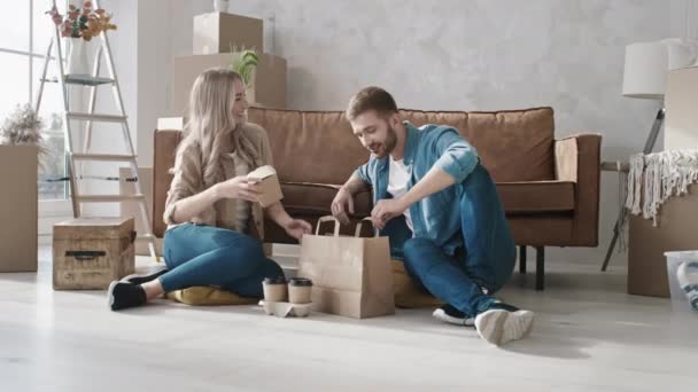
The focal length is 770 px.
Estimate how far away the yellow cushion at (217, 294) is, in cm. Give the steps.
Edges: (166, 298), (257, 298)
Actual size ≈ 33.4 cm
Size in the image = 257 - 166 = 91 px
Distance = focal length × actual size / size in the image = 770 × 33.4 / 91 = 282.6 cm
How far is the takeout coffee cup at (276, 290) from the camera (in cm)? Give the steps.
Edges: (275, 277), (275, 302)
Actual size ≈ 8.6 cm
Size in the image = 302 - 277 = 25 px
Distance = focal length × actual size / size in the image = 770 × 8.6 / 25 = 264.9 cm
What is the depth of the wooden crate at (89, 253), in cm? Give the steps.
Edges: (52, 253), (135, 253)
Actual size ≈ 33.9 cm
Size in the image = 135 - 52 = 83 px
Distance = focal length × actual size / size in the image = 770 × 33.9 / 83 = 314.5 cm
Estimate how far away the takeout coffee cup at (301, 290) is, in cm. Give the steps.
Edges: (300, 277), (300, 304)
Actual size ≈ 9.0 cm
Size in the image = 304 - 277 = 27 px
Distance = focal length × actual size / size in the image = 770 × 9.0 / 27 = 256.7 cm
